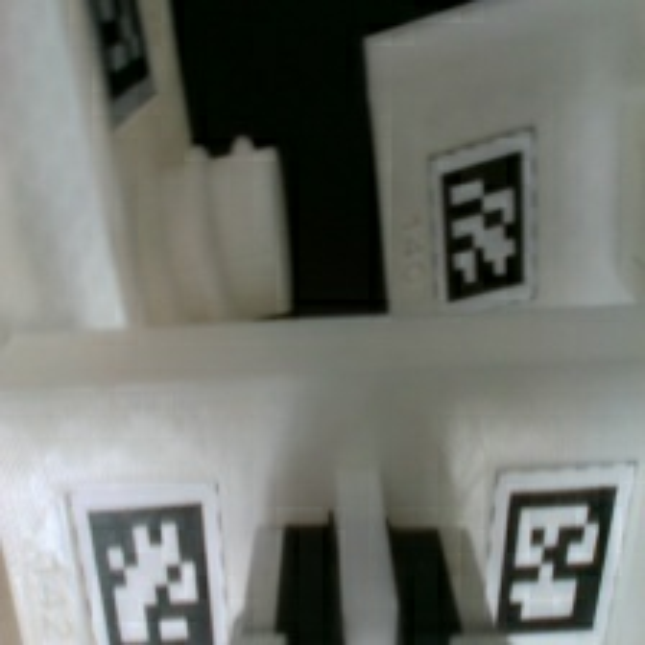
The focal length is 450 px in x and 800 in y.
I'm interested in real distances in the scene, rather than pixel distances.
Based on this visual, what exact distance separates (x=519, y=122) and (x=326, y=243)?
0.052 m

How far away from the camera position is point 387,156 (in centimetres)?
11.1

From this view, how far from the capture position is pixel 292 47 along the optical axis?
4.57 inches

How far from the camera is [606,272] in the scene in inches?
4.66

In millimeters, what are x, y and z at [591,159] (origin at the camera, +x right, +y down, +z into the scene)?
(65, -22, 112)

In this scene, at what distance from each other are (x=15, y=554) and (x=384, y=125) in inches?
3.47

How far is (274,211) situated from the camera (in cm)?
8.7

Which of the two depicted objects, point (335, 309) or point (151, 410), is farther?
point (335, 309)

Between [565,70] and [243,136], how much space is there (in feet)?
0.262

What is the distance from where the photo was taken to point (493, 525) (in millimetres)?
76

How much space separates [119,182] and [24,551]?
0.038 meters

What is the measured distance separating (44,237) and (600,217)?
14.7 centimetres

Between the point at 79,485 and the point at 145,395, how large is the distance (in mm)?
15

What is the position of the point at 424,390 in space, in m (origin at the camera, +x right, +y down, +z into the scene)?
(0.015, 0.006, 0.071)

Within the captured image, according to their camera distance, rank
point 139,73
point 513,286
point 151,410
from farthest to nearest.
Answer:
point 513,286 → point 139,73 → point 151,410

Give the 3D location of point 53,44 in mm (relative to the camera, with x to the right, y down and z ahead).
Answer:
(-69, -38, 114)

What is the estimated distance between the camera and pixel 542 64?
0.108m

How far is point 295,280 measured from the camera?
13.0cm

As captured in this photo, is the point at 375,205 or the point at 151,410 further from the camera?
the point at 375,205

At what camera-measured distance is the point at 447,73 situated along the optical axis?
0.355ft

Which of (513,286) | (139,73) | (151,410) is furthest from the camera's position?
(513,286)

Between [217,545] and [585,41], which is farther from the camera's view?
[585,41]

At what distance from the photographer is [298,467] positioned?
2.88 inches
